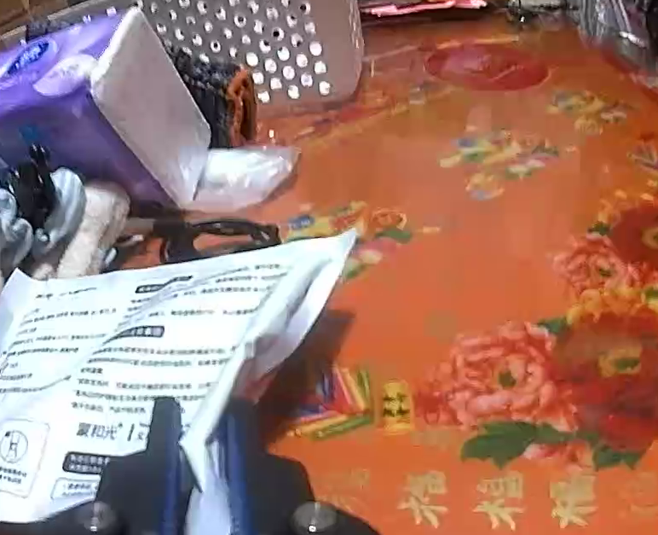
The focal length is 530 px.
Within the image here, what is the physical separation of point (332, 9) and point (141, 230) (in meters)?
0.201

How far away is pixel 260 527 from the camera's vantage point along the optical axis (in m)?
0.081

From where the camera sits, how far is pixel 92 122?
20.1cm

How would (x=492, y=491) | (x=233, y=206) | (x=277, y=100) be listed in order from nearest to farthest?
(x=492, y=491)
(x=233, y=206)
(x=277, y=100)

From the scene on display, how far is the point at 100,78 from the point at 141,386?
133 mm

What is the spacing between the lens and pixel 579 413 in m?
0.139

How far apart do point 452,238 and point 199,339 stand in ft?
0.395

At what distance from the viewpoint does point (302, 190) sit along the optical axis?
0.903 ft

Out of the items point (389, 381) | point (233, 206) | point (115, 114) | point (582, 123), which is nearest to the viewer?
point (389, 381)

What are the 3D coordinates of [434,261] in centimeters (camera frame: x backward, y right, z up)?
(-20.9, 4.3, 0.2)

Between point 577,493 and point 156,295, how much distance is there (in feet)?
0.478

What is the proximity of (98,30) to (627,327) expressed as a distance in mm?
254

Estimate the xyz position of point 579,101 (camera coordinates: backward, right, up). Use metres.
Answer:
(-0.330, 0.184, 0.114)

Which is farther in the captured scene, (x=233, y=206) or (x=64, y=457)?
(x=233, y=206)

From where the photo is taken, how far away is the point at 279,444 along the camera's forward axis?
14.8 cm

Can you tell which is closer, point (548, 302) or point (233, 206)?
point (548, 302)

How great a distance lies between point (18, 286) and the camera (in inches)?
7.55

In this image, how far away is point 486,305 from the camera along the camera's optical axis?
0.183 m

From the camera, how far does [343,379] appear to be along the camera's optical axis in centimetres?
16.6

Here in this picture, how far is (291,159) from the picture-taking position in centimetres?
27.4

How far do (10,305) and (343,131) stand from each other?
22.9 cm

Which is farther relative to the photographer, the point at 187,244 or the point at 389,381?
the point at 187,244

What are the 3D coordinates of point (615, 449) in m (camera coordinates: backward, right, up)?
(-0.126, 0.084, -0.049)
